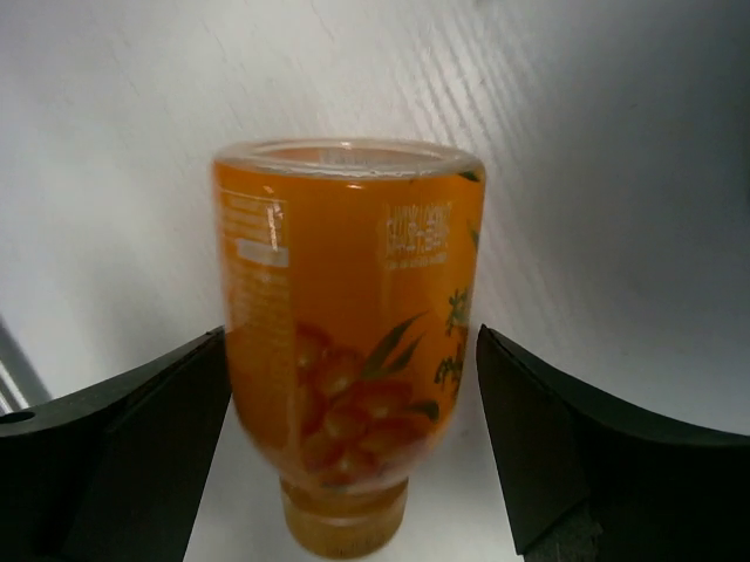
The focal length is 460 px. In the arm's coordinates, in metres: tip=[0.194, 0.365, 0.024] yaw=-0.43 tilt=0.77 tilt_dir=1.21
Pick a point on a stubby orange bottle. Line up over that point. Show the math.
Stubby orange bottle: pixel (352, 351)
Spot straight below the gripper: (355, 339)
Offset right in the picture ≈ 0.005 m
Offset up in the picture ≈ 0.011 m (as if seen from straight overhead; perspective puts the point's pixel below the landing spot)
Picture right, in the arm's axes = (cos(yaw), sin(yaw)) = (cos(-0.43), sin(-0.43)) = (0.909, -0.417)
Picture up, in the arm's axes = (-sin(yaw), cos(yaw)) = (0.417, 0.909)
Move = offset right × picture right + offset up × picture up = 0.005 × (0.909, -0.417) + 0.011 × (0.417, 0.909) = (0.009, 0.008) m
New position = tip + move = (0.194, 0.365) + (0.009, 0.008) = (0.203, 0.373) m
Distance to move = √(0.009² + 0.008²) = 0.012 m
Lined up before moving (within 0.02 m)? 0.012 < 0.02, so yes
